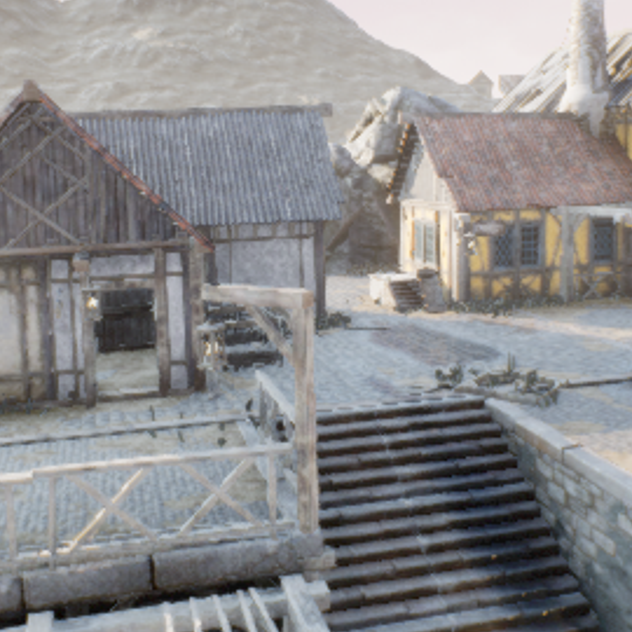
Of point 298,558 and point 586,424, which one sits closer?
point 298,558

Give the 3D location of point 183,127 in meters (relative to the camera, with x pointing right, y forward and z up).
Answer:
(-3.73, 20.26, 5.33)

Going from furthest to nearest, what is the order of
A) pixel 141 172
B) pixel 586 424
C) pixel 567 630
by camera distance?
pixel 141 172, pixel 586 424, pixel 567 630

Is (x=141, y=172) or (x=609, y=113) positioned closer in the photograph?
(x=141, y=172)

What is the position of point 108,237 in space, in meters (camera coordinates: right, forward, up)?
(-3.91, 13.68, 1.51)

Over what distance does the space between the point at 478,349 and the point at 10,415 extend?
10405 mm

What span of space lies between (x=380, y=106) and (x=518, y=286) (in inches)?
474

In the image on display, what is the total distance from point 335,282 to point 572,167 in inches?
356

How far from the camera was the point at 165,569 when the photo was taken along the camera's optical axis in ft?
29.5

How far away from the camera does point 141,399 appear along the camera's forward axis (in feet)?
48.2

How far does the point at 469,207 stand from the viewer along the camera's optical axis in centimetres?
2171

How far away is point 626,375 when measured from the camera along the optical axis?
618 inches

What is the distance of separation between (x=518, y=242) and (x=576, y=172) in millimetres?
3159

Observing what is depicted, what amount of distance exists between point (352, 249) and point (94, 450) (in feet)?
63.8

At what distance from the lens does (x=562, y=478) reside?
1243cm

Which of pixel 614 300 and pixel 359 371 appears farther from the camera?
pixel 614 300

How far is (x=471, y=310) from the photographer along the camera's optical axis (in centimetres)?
2241

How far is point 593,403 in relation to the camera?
47.0 feet

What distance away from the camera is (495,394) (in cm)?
1433

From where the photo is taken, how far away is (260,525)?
9304 mm

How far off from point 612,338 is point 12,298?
1385 centimetres

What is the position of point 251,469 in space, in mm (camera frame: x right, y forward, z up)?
(-1003, 11437, -2219)

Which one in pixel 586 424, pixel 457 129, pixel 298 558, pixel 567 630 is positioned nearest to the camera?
pixel 298 558
